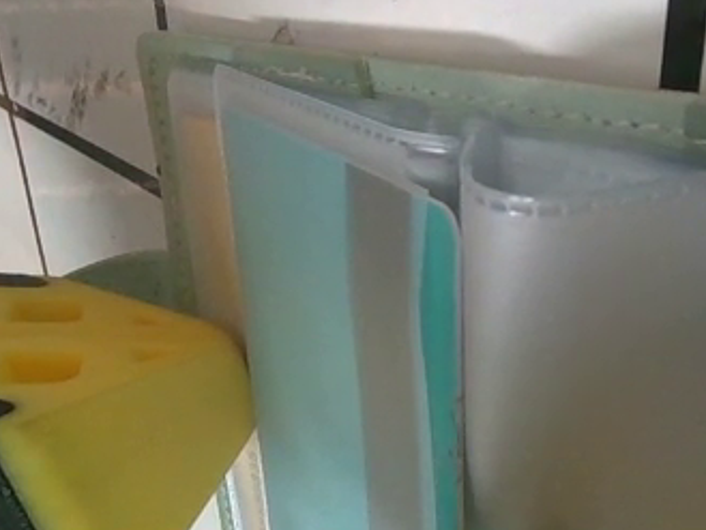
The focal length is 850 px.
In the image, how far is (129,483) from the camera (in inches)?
4.60

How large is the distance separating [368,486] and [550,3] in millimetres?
66

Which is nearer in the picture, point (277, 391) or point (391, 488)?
point (391, 488)

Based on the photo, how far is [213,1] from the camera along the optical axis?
12.9cm

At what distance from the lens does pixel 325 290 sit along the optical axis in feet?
0.354

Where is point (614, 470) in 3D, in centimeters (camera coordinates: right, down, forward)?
(2.4, 1.9, 7.6)

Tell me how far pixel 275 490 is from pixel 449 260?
2.82 inches

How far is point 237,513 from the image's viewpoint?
172 millimetres

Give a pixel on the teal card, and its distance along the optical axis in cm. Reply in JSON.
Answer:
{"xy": [303, 314], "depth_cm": 11.5}

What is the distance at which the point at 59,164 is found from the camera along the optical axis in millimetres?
213

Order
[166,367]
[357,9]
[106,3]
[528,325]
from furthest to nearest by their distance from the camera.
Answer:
[106,3] > [166,367] > [357,9] > [528,325]

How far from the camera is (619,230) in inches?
2.69

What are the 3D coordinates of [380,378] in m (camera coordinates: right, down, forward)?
(0.004, 0.014, 0.102)

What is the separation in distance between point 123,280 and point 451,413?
3.90 inches

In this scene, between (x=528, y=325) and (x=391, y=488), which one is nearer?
(x=528, y=325)

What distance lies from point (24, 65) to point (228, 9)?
10.4cm

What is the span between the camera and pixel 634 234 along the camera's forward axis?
0.221 feet

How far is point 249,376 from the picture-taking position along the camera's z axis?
13.7 cm
